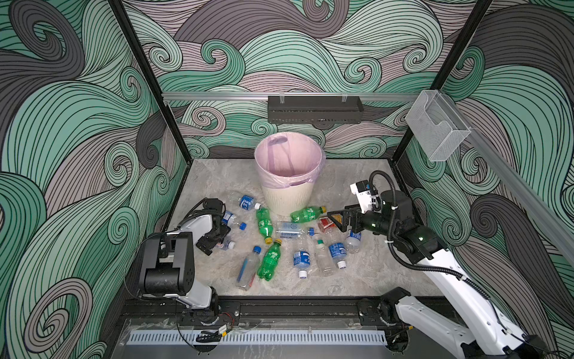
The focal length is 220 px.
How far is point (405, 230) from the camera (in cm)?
53.5
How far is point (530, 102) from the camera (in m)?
0.590
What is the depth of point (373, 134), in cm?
116.3
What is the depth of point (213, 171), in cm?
118.5
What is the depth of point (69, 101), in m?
0.576
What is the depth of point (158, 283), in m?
0.443
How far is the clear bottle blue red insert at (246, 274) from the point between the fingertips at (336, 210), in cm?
42.8
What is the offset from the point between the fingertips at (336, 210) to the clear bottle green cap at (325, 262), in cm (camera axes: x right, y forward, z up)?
-0.8, 15.4, -23.2
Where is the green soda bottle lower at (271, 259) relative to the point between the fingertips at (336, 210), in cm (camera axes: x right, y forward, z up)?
-22.1, 10.1, -20.0
